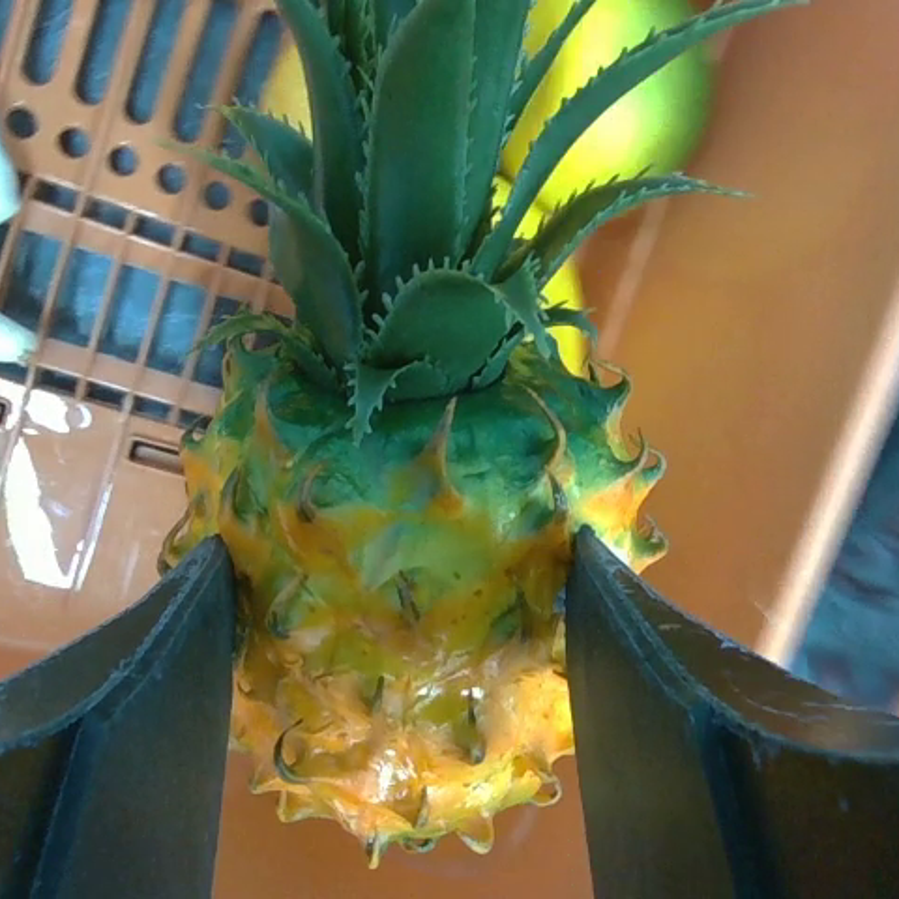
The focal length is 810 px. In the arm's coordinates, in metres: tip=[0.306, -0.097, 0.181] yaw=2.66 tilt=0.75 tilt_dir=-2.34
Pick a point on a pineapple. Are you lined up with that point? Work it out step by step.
Pineapple: at (405, 459)
Spot straight below the gripper: (405, 552)
Error right in the image ≈ -0.005 m
Error up in the image ≈ 0.021 m
Image right, in the arm's axes = (cos(yaw), sin(yaw)) = (cos(2.66), sin(2.66)) = (-0.886, 0.463)
Image up, in the arm's axes = (-sin(yaw), cos(yaw)) = (-0.463, -0.886)
Move = error right * image right + error up * image up = -0.005 * (-0.886, 0.463) + 0.021 * (-0.463, -0.886) = (-0.005, -0.021) m
New position = tip + move = (0.306, -0.097) + (-0.005, -0.021) = (0.301, -0.118) m
Distance to move = sqrt((-0.005)^2 + (-0.021)^2) = 0.022 m
Lined up (within 0.02 m)? 0.022 >= 0.02, so no
